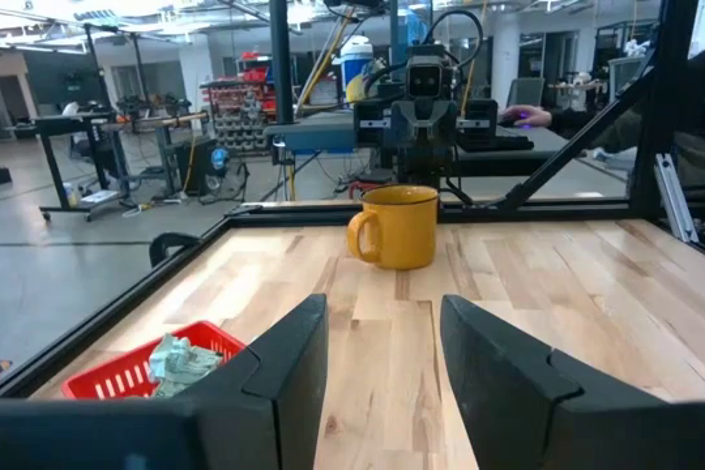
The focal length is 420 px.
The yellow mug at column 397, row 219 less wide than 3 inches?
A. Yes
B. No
B
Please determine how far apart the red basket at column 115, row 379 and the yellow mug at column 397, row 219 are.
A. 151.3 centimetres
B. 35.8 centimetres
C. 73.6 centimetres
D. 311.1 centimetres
B
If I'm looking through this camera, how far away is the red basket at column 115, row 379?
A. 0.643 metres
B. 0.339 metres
B
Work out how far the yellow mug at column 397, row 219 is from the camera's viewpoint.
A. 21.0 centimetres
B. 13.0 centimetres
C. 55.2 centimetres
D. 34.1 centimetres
C
